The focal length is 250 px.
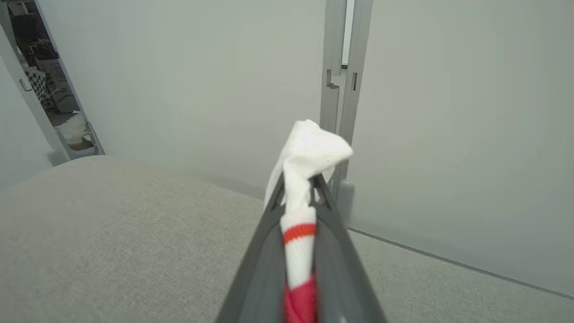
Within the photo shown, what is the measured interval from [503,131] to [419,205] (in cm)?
22.1

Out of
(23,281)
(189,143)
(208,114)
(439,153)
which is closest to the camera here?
(23,281)

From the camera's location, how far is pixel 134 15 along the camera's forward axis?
0.589 metres

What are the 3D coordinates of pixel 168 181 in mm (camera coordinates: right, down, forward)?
(-204, 34, 432)

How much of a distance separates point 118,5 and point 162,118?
0.975 feet

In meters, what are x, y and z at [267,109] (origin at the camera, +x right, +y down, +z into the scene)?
(-0.046, -0.122, 0.582)

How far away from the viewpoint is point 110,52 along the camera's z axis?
67.7 cm

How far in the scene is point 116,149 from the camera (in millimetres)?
888

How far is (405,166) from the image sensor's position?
1.717 ft

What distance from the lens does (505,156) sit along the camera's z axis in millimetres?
439

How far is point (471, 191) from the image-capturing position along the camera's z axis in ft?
1.624

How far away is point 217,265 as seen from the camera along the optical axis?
11.52 inches

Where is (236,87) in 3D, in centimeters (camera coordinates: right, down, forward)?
(-11.9, -17.5, 58.4)

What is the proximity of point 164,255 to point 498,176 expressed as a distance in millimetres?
582

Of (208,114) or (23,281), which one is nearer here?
(23,281)

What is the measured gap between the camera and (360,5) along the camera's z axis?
41.4cm

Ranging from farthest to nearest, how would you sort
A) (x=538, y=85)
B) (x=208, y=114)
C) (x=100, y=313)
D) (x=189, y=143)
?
(x=189, y=143) → (x=208, y=114) → (x=538, y=85) → (x=100, y=313)

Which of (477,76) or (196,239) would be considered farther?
(477,76)

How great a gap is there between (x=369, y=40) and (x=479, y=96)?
0.213m

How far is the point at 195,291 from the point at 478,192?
0.540 m

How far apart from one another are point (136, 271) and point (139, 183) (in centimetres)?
19.7

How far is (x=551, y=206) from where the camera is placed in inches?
17.66

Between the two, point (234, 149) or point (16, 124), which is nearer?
point (234, 149)
